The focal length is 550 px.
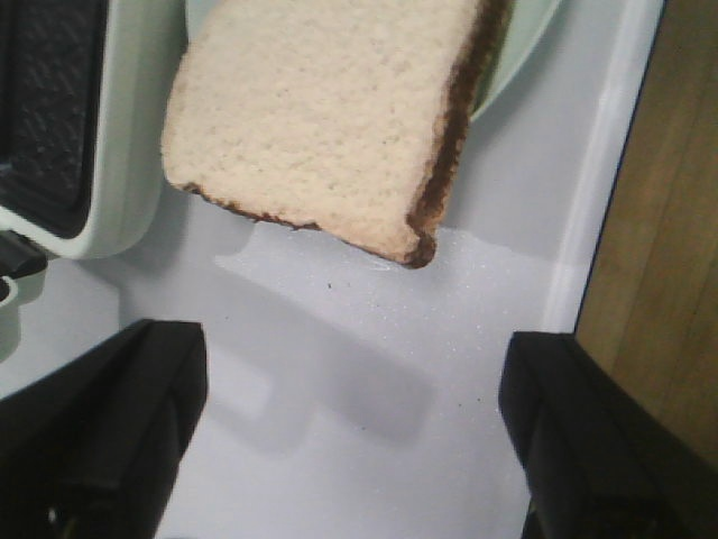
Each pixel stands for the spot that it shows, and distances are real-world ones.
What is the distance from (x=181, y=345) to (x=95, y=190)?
0.585 feet

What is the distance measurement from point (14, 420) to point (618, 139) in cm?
16.8

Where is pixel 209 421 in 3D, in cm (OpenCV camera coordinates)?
(-8.2, 9.6, 30.0)

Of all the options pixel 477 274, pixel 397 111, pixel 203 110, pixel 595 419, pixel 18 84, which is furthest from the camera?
pixel 18 84

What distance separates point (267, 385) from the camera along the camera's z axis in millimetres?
271

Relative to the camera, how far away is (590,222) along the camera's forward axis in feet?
0.580

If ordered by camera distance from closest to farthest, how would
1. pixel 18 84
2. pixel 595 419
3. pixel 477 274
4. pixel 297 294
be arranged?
1. pixel 595 419
2. pixel 477 274
3. pixel 297 294
4. pixel 18 84

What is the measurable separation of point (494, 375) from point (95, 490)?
155 mm

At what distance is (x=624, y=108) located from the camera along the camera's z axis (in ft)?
0.558

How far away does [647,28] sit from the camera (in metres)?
0.166

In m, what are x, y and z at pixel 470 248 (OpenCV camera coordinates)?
(0.041, 0.002, 0.202)

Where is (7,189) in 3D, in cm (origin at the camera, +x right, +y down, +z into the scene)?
(-19.9, -3.1, 31.3)

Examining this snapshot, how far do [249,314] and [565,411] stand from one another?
8.27 inches

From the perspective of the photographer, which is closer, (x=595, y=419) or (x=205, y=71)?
(x=595, y=419)

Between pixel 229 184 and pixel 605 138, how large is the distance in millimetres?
132

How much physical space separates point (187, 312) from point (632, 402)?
258 mm

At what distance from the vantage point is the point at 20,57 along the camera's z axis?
0.987 ft

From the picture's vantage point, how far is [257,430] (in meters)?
0.277

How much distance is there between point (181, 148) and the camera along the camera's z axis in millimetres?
227

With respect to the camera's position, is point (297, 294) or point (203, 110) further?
point (297, 294)

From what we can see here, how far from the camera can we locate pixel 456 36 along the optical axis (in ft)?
0.549

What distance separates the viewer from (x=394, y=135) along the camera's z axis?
0.174 m

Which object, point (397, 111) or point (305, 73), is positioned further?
point (305, 73)
